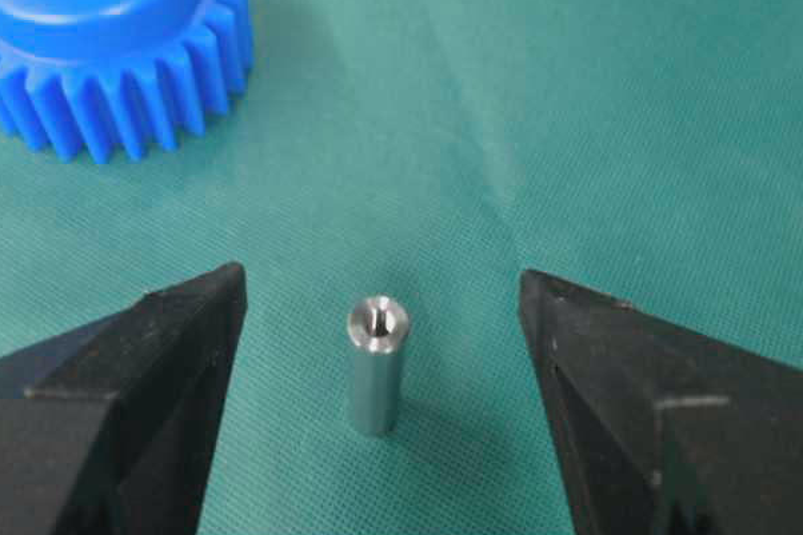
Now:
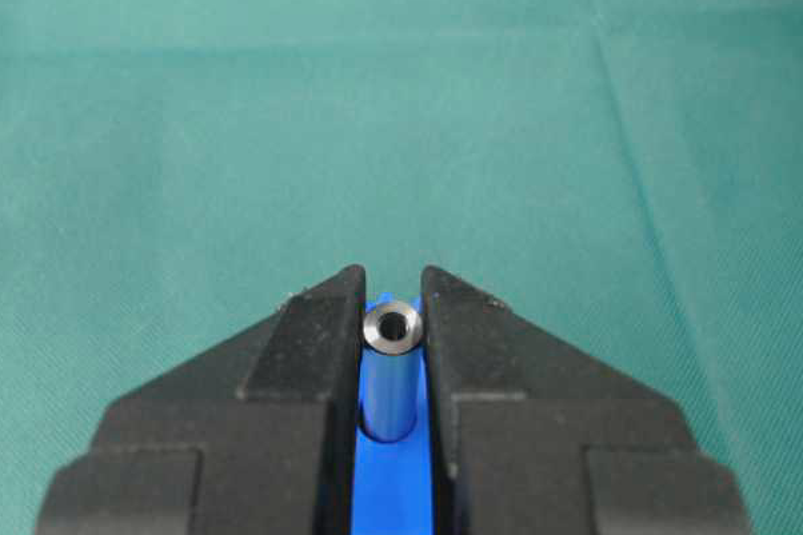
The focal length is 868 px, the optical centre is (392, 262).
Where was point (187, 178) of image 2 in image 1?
out of view
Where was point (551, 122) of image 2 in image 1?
out of view
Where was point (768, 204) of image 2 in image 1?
out of view
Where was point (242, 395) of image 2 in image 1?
on the gripper
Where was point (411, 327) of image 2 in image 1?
moved
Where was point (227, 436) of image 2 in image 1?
on the gripper
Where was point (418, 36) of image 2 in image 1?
out of view
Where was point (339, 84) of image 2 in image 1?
out of view
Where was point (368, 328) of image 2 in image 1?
moved
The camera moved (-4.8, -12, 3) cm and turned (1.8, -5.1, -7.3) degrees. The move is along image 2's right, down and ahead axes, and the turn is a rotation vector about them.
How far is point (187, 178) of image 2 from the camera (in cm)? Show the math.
In image 1: out of view, so can't triangulate
Estimated depth ≈ 28.5 cm
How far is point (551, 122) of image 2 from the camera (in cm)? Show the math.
In image 1: out of view, so can't triangulate
Estimated depth ≈ 30.2 cm
